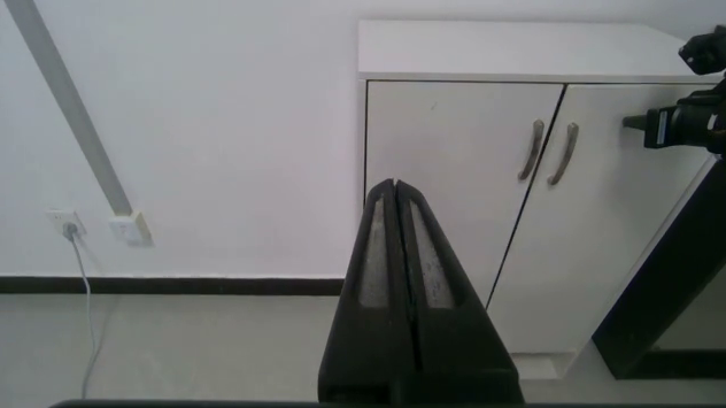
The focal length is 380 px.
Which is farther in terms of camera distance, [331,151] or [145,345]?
[145,345]

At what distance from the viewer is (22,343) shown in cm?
92.1

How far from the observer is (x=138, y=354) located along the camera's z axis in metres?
0.905

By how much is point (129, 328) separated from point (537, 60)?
1.071 metres

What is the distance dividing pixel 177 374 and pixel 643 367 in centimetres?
107.7

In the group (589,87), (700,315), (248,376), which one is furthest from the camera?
(248,376)

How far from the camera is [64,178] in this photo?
0.798 meters

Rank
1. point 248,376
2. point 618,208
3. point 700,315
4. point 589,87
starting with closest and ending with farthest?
1. point 589,87
2. point 618,208
3. point 700,315
4. point 248,376

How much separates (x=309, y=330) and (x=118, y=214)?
1.706ft

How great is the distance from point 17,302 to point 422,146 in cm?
118.2

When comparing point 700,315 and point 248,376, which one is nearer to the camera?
point 700,315

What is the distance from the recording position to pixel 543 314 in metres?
0.696

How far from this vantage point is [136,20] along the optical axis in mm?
613

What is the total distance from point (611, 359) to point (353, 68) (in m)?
0.873

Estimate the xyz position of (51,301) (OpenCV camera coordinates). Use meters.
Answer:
(-0.841, 0.263, 1.003)

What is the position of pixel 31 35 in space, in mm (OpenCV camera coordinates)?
(-538, -274, 612)

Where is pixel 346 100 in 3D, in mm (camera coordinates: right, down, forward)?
(-31, -191, 700)

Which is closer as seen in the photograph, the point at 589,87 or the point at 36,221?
the point at 589,87

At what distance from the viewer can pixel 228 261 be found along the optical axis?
0.960 metres

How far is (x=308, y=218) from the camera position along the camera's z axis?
2.875 feet

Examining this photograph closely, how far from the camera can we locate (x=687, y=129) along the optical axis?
1.197 ft

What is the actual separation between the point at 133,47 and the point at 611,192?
78.5 cm

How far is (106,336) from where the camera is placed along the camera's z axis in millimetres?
936
